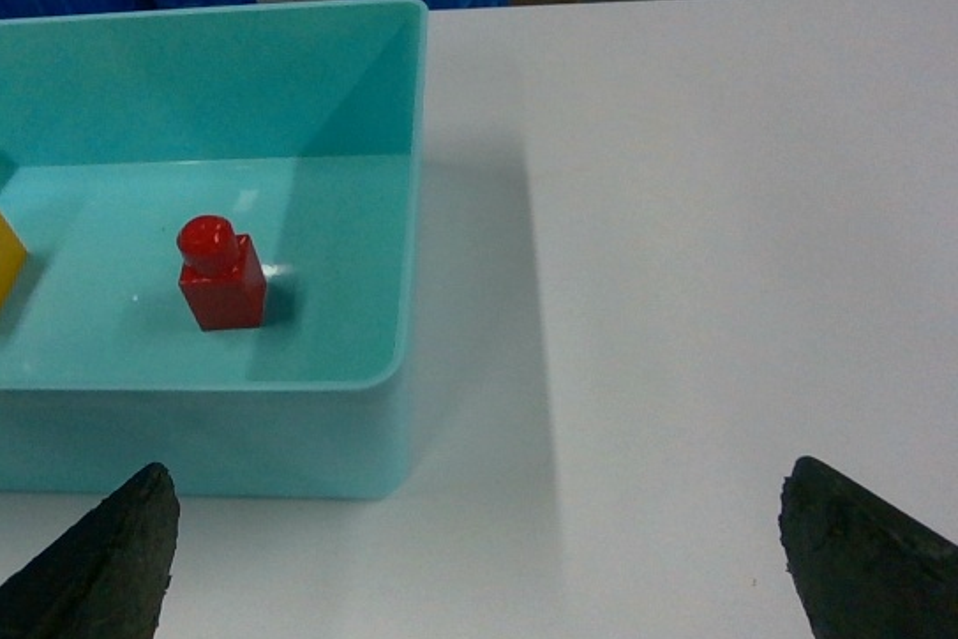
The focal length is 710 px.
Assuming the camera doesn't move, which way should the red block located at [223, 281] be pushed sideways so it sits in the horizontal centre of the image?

right

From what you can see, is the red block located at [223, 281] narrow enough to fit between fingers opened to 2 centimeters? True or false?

false

